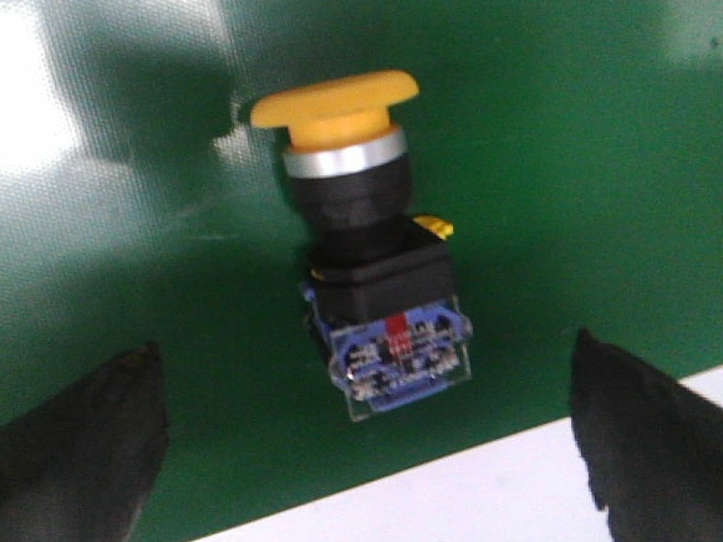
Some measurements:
please estimate depth for the point at (x=373, y=282)
A rough figure will do. Write numbers in words.
One hundred forty-five millimetres

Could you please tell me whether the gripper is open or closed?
The gripper is open.

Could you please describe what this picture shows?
A push-button switch with a yellow-orange mushroom-shaped cap lies on its side on a green surface, with two dark gripper fingers at the lower corners of the view.

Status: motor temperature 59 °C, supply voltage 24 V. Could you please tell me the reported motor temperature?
59 °C

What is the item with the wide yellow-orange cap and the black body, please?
A mushroom-head push-button switch

Depth check: is the point at (x=643, y=354) in front of the point at (x=56, y=159) from the camera's point of view? Return a boolean.
False

What distance is the point at (x=23, y=277) from the camera at? A rough figure will do. Write numbers in words.
One hundred fifty-three millimetres

What's the range from the camera to the button located at (x=366, y=251)? A rough figure will do. Write numbers in words.
One hundred forty-seven millimetres

